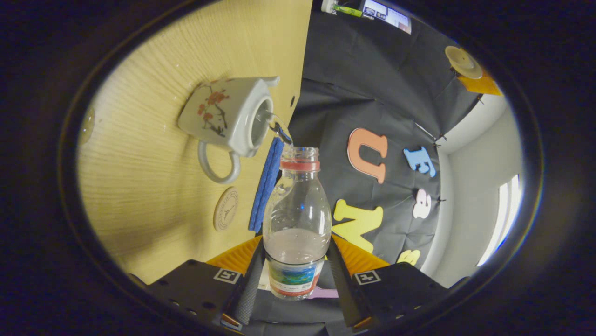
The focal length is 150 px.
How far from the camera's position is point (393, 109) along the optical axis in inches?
36.53

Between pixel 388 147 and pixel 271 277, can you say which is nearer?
pixel 271 277

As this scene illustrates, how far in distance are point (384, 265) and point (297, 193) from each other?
8.9 centimetres

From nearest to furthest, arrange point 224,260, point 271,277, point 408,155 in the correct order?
point 224,260 → point 271,277 → point 408,155

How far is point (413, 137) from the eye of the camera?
0.995 metres

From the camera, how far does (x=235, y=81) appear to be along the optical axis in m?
0.066

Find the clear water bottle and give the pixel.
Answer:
[297,220]

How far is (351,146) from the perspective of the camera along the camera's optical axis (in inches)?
31.64

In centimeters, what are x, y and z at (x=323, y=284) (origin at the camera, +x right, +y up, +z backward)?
(12.5, -63.8, -54.2)

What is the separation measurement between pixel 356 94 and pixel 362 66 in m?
0.264

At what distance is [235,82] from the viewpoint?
6.6 cm

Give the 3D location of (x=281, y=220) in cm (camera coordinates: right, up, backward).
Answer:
(-1.3, -4.1, -10.6)

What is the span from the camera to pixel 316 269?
0.358 feet

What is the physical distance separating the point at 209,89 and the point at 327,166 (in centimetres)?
70.5

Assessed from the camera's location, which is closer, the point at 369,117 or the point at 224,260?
the point at 224,260

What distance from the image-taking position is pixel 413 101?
77.6cm

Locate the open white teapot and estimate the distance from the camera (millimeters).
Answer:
(226, 116), 64 millimeters

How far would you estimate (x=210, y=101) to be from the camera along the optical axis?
65 mm

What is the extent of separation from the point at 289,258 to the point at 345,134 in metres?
0.834

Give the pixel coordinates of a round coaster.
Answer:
[226,208]
